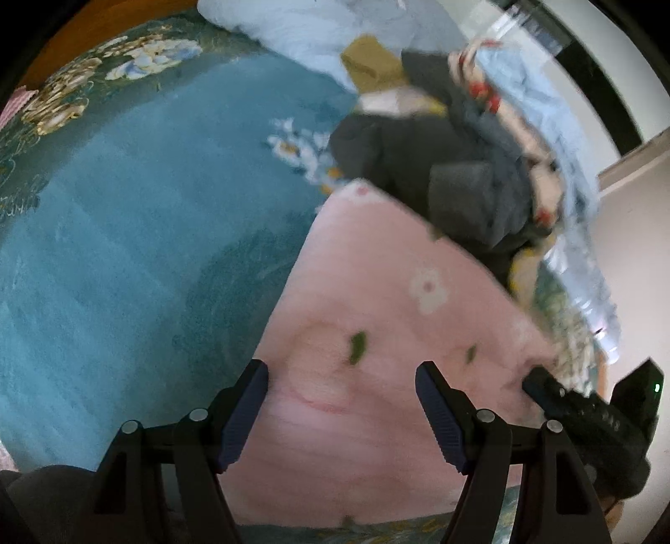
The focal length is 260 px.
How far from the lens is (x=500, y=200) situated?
0.638 ft

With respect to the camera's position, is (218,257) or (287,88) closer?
(218,257)

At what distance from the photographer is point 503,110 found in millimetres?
168

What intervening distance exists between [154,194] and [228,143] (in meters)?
0.10

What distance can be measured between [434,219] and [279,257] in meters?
0.16

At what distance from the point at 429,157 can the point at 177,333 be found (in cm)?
27.8

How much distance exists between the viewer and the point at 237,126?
242mm

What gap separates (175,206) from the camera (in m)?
0.19

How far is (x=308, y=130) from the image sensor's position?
0.28 meters

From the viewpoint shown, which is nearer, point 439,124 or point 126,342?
point 126,342

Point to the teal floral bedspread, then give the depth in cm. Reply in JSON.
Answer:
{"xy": [125, 250], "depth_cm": 15.8}

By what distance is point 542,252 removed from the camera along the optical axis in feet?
0.92

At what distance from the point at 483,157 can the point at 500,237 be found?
0.277ft

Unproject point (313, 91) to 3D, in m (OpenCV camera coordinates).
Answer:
(-0.041, -0.320, 0.317)

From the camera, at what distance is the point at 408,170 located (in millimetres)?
247

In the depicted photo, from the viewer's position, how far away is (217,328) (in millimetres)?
177

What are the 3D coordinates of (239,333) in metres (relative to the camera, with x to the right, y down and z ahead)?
(-0.075, 0.031, 0.182)

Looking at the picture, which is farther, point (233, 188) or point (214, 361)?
point (233, 188)
